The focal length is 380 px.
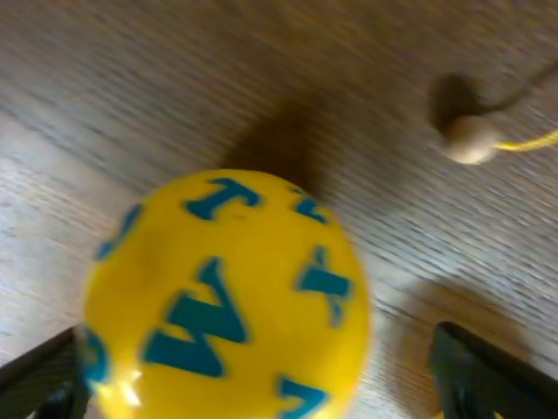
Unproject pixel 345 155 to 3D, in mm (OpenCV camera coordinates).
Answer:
(18, -15, 103)

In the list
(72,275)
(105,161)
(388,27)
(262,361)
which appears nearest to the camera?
(262,361)

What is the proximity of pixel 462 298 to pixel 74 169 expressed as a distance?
12.8cm

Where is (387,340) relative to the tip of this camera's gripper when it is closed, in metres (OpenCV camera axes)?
(0.042, 0.012, 0.039)

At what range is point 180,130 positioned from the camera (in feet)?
0.340

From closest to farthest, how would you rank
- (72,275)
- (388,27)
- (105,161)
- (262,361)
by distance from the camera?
(262,361), (388,27), (105,161), (72,275)

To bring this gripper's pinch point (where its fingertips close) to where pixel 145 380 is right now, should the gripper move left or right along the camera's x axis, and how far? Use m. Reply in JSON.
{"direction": "left", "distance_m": 0.018}

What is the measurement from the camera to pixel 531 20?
3.32 inches

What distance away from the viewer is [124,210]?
0.118 meters

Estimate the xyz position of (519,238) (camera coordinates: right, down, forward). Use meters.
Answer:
(0.069, 0.008, 0.110)

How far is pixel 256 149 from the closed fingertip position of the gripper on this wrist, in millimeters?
51

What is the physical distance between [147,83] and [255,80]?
0.029m

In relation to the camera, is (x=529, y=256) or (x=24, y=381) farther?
(x=529, y=256)

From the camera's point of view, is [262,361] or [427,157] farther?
[427,157]

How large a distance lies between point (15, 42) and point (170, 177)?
53mm

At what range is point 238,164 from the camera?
107 mm

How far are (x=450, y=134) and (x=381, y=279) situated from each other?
50mm

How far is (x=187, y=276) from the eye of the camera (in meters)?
0.064

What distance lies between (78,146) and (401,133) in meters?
0.091

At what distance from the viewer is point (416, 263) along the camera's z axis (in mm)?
118

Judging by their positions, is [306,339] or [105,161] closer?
[306,339]

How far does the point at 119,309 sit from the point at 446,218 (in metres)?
0.089

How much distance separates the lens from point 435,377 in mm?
96

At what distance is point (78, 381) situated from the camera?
0.280ft

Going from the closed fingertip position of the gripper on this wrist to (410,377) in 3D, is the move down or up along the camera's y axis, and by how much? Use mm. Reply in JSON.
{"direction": "down", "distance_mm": 29}

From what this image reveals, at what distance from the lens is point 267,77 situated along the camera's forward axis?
95 mm

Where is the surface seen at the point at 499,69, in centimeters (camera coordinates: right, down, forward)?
(5.2, -3.3, 9.0)
